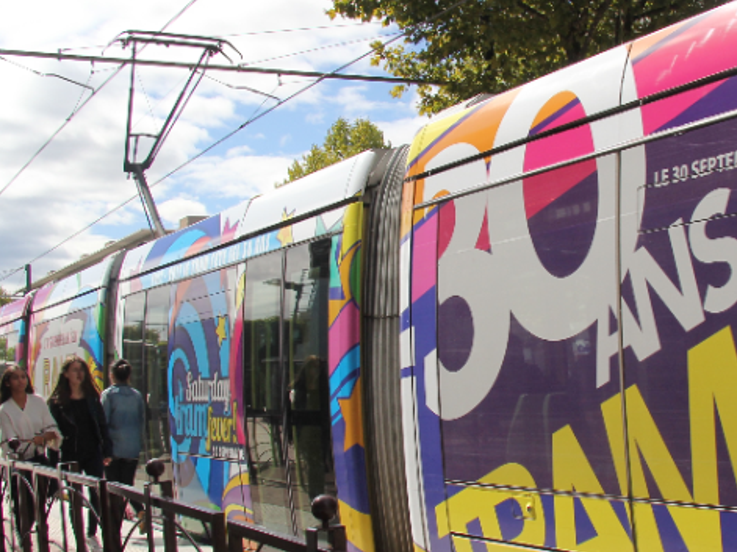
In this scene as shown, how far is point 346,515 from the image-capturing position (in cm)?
652

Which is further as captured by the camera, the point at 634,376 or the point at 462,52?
the point at 462,52

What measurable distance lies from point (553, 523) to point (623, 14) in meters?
8.50

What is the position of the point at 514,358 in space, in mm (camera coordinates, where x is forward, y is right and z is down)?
(4780, 697, 397)

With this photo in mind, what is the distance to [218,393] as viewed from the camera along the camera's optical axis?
886 cm

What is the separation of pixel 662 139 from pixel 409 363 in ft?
7.65

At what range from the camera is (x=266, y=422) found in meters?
7.78

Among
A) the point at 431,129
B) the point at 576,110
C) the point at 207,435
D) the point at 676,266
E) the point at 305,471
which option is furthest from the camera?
the point at 207,435

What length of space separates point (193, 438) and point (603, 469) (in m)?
5.94

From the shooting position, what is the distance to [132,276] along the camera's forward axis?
466 inches

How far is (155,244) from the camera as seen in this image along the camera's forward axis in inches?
441

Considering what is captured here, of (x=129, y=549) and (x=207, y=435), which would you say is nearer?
(x=129, y=549)

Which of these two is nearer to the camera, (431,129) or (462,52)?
(431,129)

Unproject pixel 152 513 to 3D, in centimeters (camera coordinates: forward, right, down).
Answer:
(460, -93, 104)

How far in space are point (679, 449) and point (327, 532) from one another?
4.60ft

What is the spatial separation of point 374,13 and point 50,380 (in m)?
7.18

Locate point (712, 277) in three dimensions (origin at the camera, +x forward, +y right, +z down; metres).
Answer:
(3.62, 1.28, 0.01)

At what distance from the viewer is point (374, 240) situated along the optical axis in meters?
6.53

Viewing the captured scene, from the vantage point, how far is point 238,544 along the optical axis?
3.74m

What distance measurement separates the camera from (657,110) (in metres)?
4.01

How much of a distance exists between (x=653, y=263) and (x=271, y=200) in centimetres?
465

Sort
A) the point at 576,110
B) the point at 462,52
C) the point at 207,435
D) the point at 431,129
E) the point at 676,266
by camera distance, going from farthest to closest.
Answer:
the point at 462,52 → the point at 207,435 → the point at 431,129 → the point at 576,110 → the point at 676,266

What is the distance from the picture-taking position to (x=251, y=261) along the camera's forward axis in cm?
826
